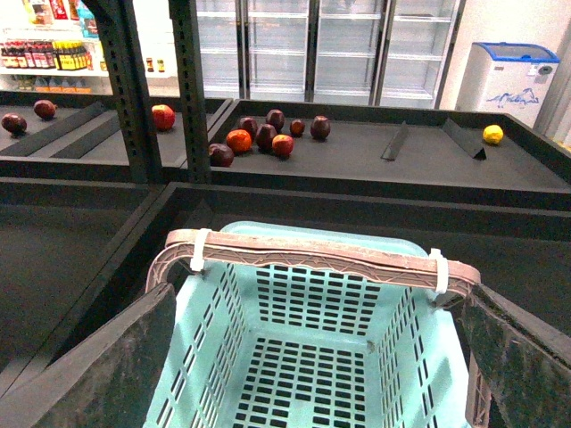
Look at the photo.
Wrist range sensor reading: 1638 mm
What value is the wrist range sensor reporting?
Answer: 1638 mm
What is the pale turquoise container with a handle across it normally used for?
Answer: It is used for carrying items, such as groceries in a shop.
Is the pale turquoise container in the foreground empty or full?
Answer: empty
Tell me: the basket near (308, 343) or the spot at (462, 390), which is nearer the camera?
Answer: the spot at (462, 390)
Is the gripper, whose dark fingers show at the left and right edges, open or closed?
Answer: open
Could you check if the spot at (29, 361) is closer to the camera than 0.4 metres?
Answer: no
